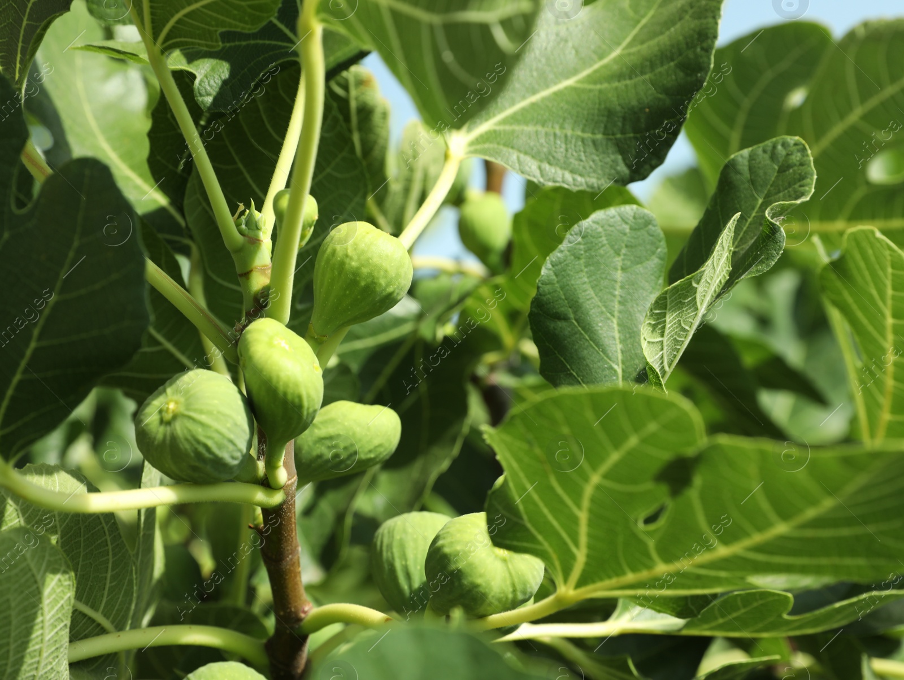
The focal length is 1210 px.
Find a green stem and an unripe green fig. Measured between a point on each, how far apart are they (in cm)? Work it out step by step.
Green stem: pixel (170, 639), depth ~ 41.7 cm
Unripe green fig: pixel (280, 387), depth ~ 36.4 cm
Difference in the image plane ~ 10.0 cm
Depth difference = 41.7 - 36.4 = 5.3 cm
Straight-line distance = sqrt(difference in the image plane**2 + depth difference**2) = sqrt(10.0**2 + 5.3**2) = 11.3 cm
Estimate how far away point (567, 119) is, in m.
0.486
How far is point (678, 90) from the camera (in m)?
0.463
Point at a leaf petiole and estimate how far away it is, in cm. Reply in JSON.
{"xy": [435, 195], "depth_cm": 44.8}
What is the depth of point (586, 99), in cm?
48.4
